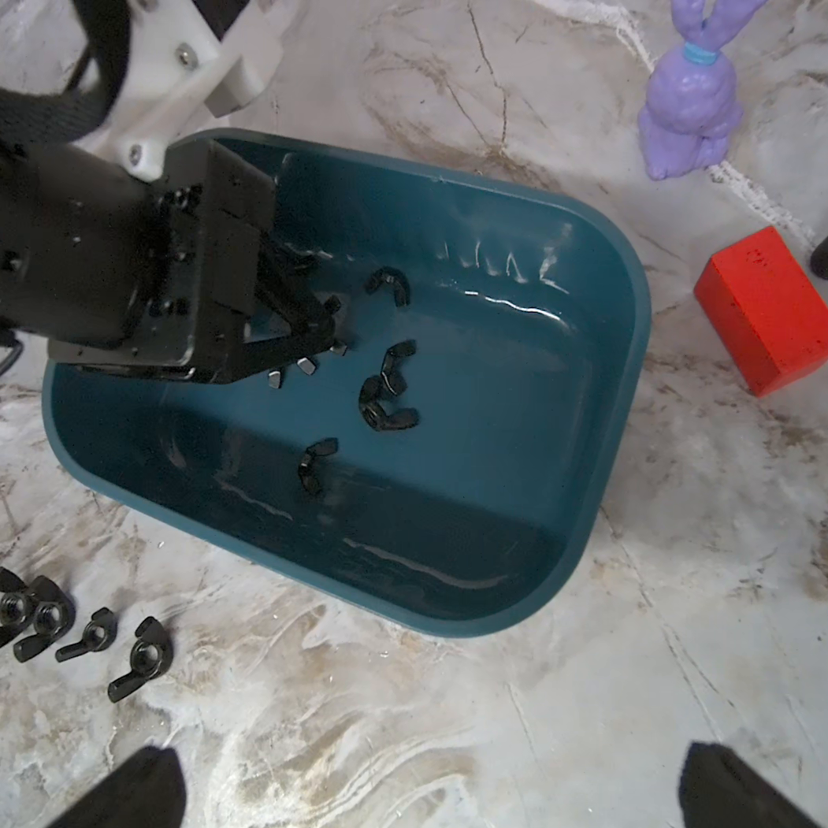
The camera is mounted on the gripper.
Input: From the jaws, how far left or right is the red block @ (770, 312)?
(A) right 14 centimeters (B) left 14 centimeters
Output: A
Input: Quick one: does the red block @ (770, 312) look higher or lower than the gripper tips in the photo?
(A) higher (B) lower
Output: A
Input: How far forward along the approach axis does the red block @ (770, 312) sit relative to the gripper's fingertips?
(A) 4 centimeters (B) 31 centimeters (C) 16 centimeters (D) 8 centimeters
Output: C
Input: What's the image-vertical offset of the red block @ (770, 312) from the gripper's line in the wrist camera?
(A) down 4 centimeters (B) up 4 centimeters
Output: B
